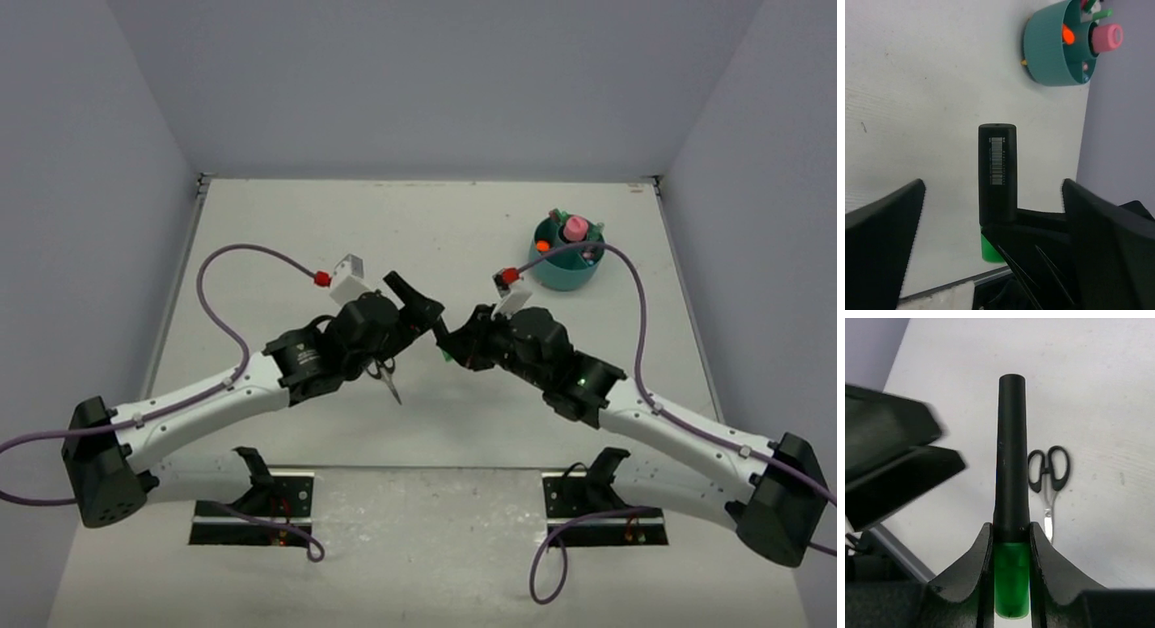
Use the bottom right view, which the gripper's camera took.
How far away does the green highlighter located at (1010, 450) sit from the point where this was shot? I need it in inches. 5.8 in
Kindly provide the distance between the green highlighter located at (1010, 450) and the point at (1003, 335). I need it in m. 0.362 m
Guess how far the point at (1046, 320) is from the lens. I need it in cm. 41.1 cm
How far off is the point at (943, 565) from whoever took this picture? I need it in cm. 43.4 cm
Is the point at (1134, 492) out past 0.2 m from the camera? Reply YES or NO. YES
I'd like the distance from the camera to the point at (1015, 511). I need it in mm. 137 mm
